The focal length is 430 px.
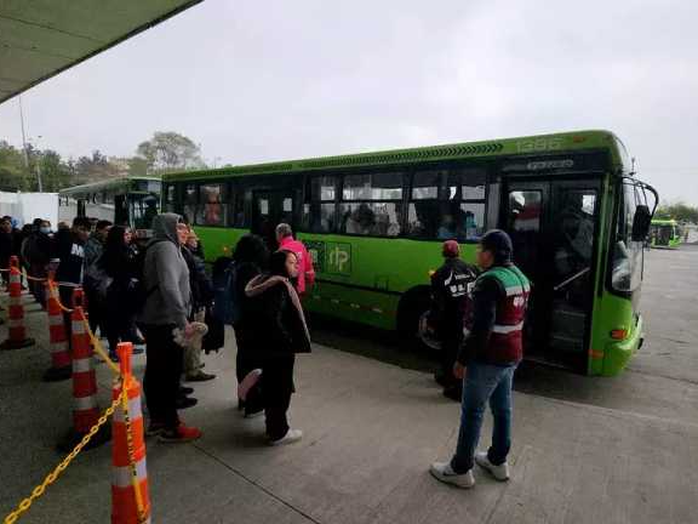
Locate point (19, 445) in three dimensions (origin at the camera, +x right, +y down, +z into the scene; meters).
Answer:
(-2.61, 1.46, 3.62)

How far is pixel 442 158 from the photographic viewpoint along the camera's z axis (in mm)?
6131

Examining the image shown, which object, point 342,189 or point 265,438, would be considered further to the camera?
point 342,189

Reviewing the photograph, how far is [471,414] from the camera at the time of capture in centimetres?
292

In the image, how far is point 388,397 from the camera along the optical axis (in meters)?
4.68

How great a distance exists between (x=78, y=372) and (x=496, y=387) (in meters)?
3.25

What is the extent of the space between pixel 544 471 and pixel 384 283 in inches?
156

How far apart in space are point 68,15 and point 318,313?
19.9ft

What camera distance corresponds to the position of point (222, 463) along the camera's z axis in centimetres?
334

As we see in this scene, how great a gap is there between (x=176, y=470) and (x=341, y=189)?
519 centimetres

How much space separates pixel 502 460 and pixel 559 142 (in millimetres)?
3828

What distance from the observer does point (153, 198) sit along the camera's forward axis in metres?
17.7

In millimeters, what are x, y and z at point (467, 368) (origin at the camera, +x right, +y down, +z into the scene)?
(835, 744, 2963)

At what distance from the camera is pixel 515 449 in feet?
11.6

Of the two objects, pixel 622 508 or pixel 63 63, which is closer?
pixel 622 508

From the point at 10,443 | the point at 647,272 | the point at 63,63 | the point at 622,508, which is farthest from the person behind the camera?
the point at 647,272

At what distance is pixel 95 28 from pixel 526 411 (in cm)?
759

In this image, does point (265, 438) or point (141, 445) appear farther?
point (265, 438)

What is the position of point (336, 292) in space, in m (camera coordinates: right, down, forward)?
(-0.21, 0.55, 7.67)

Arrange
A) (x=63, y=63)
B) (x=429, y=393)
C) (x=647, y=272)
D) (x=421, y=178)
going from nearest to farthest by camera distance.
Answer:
1. (x=429, y=393)
2. (x=421, y=178)
3. (x=63, y=63)
4. (x=647, y=272)

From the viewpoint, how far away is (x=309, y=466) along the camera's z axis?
3.28m

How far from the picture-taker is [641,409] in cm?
475

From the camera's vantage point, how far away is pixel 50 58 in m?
7.67
